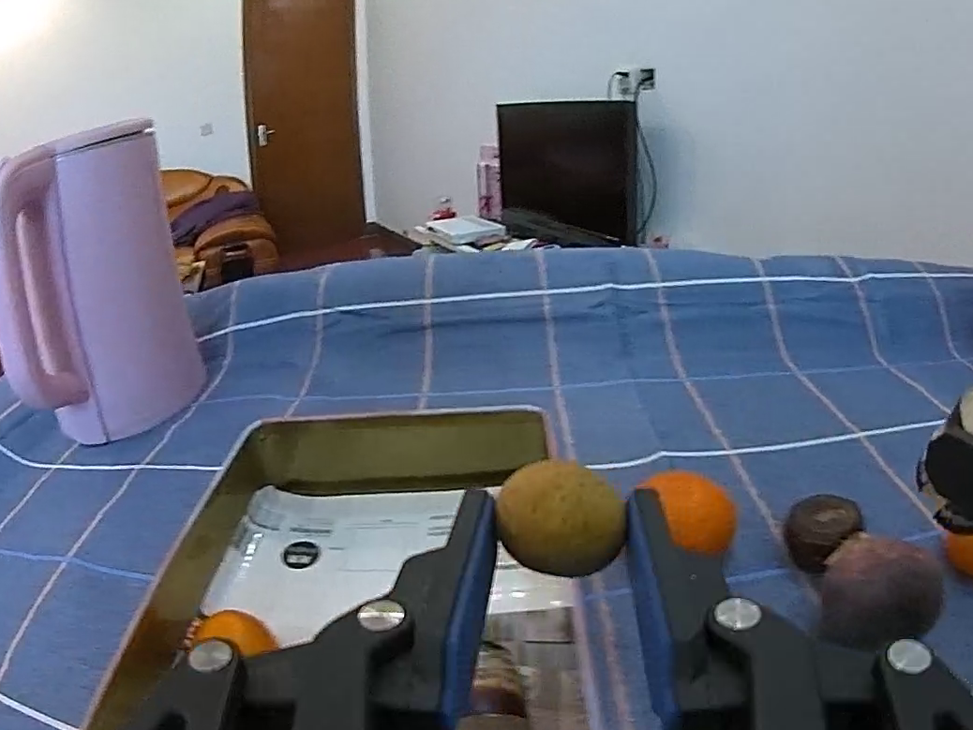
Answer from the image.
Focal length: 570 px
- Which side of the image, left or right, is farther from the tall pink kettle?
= right
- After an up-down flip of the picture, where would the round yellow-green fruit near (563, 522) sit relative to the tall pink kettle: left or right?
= right
